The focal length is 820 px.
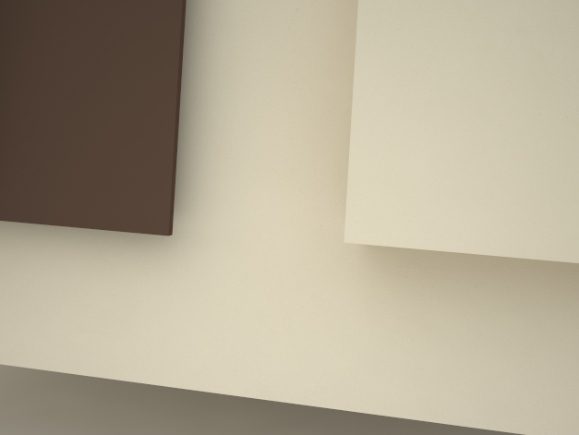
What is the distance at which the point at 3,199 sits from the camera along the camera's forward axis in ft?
10.5

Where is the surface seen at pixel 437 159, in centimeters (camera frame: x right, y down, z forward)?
(48, -19, 264)

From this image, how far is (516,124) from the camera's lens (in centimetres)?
257

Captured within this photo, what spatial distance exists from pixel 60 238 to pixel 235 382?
0.89 metres

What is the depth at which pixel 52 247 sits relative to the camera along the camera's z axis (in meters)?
3.30

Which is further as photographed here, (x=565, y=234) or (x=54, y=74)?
(x=54, y=74)

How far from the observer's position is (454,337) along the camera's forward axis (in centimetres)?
295

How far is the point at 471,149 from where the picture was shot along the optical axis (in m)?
2.61

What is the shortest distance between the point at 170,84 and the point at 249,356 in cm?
106

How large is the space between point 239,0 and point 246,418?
112 inches

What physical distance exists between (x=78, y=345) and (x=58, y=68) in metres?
1.09

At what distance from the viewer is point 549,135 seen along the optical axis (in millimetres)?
2547

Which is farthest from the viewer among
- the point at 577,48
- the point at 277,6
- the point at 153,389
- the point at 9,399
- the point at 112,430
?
the point at 153,389

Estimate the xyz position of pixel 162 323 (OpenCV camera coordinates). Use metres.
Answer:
(-0.49, 0.40, 3.21)

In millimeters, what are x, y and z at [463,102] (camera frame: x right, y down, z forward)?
(559, -371, 2601)

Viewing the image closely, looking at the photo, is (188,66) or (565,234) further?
(188,66)

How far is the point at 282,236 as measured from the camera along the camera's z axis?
121 inches

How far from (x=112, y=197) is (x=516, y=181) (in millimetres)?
1470

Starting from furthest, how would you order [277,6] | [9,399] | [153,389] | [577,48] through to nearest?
[153,389] > [9,399] > [277,6] > [577,48]

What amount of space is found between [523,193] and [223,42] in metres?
1.25

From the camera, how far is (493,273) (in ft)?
9.51

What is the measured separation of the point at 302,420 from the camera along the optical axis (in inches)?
199
